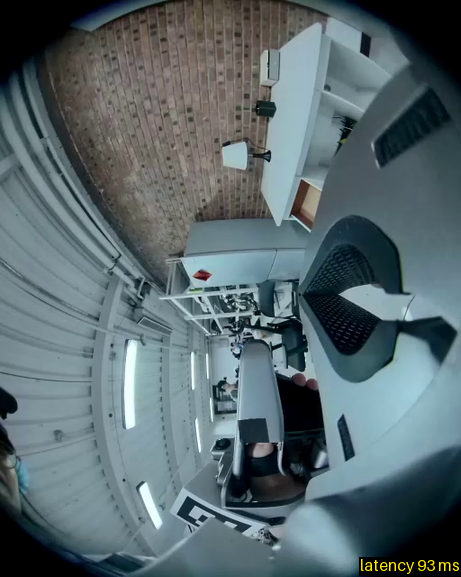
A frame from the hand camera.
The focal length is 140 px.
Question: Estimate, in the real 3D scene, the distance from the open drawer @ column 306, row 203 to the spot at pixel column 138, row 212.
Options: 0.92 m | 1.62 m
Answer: 1.62 m

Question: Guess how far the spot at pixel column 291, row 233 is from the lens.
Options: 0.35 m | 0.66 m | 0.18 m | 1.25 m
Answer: 1.25 m

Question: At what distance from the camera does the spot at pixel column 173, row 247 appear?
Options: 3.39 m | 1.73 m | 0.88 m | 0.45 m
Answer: 1.73 m

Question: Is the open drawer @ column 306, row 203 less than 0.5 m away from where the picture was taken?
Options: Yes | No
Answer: No

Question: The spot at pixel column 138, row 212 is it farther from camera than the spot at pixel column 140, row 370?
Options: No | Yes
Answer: No

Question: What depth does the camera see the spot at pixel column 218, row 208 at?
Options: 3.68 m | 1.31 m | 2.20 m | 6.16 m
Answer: 1.31 m

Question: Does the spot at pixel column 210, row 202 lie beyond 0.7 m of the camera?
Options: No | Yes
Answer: Yes

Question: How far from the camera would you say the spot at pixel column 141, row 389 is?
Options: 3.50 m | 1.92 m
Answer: 1.92 m

